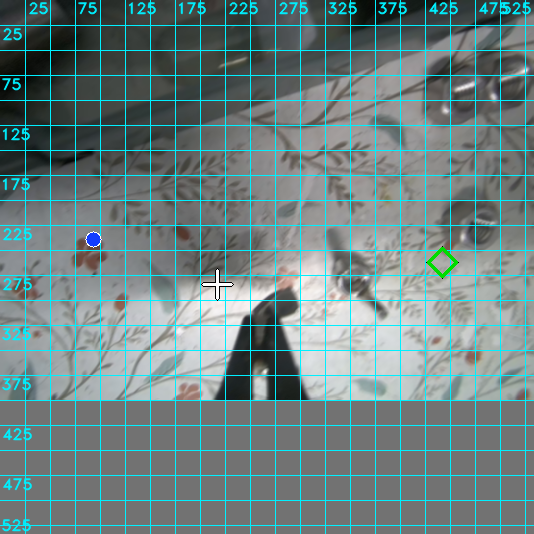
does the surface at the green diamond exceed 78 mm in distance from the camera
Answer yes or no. yes
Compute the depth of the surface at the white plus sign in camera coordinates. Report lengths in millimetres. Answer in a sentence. Relative to the camera, the surface at the white plus sign sits at a depth of 125 mm.
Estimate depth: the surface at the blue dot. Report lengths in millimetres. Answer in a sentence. The depth of the surface at the blue dot is 112 mm.
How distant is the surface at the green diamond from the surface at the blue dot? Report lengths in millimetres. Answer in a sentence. Measured in 3D, the distance from the surface at the blue dot to the surface at the green diamond is 200 mm.
